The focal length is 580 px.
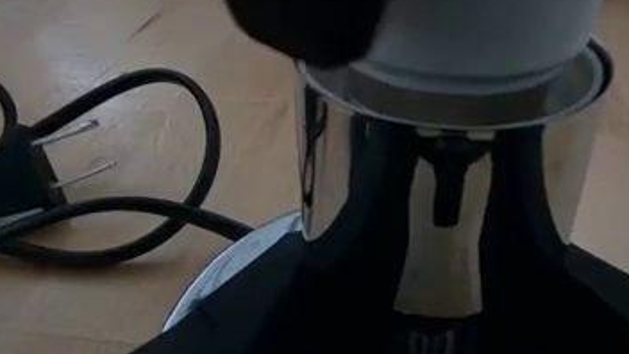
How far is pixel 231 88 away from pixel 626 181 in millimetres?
153

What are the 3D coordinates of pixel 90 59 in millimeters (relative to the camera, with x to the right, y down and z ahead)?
(-99, -52, 265)

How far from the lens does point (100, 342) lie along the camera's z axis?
142 millimetres

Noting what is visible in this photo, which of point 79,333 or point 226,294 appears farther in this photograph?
point 79,333

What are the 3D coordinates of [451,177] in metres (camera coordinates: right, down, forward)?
(0.016, 0.000, 0.065)

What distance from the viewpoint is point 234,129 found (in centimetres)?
21.5

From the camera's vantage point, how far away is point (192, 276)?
0.519 ft

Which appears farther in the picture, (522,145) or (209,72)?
(209,72)

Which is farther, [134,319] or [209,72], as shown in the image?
[209,72]

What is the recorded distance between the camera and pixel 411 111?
63mm

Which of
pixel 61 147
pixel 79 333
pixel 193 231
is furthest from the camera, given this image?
pixel 61 147

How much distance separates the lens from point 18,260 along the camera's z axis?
16.5 cm

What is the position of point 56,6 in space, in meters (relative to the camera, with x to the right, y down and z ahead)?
(-0.138, -0.092, 0.320)

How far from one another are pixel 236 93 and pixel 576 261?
0.598 ft

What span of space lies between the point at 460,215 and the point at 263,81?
188mm

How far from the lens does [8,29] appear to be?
29.5cm

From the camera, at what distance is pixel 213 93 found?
238 mm

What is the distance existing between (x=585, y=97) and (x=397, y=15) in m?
0.025

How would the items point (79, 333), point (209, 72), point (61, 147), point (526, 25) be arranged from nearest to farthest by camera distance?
point (526, 25), point (79, 333), point (61, 147), point (209, 72)

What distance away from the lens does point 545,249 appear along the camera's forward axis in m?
0.073

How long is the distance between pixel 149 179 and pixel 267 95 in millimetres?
65

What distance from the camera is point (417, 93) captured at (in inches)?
2.52
